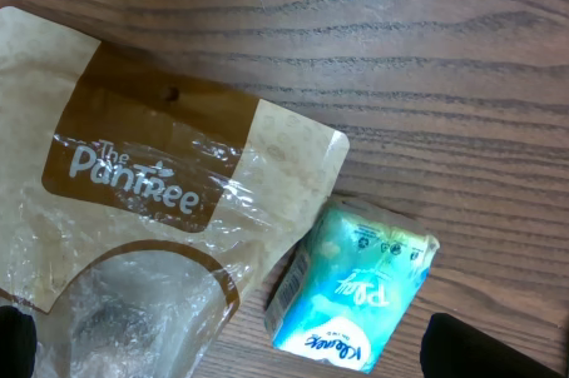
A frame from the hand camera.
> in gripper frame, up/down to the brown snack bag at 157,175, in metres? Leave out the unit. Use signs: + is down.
-0.004
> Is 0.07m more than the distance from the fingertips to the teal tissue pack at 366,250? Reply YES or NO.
NO
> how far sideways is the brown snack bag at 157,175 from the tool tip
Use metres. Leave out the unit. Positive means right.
-0.027
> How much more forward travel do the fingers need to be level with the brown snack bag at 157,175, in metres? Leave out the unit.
0.080
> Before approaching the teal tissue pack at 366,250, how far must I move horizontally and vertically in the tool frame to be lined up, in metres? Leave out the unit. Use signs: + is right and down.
[0.060, 0.027]
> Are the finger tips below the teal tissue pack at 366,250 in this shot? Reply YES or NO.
YES
